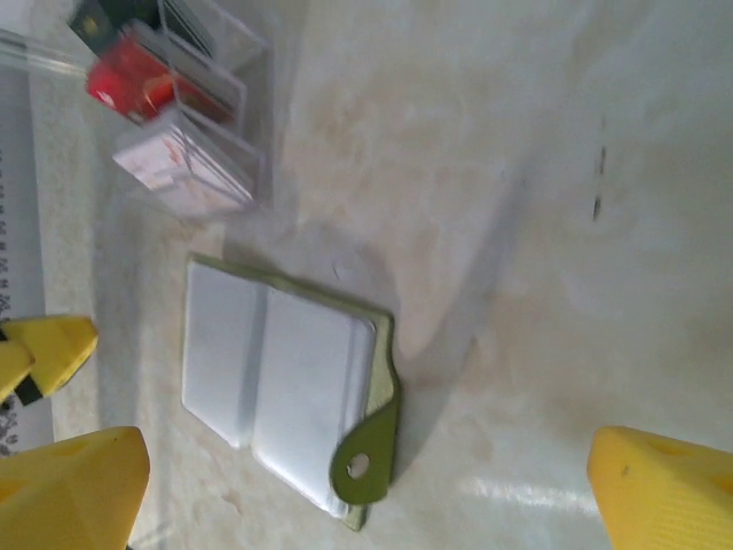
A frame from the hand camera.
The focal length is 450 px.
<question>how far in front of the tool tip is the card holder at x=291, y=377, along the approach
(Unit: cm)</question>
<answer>11.3 cm</answer>
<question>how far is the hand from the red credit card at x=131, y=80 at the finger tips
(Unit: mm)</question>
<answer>233 mm</answer>
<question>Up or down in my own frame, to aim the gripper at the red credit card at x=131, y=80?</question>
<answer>up</answer>
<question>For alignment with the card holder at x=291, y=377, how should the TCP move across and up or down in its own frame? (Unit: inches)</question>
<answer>1.5 in to the left, 2.7 in down</answer>
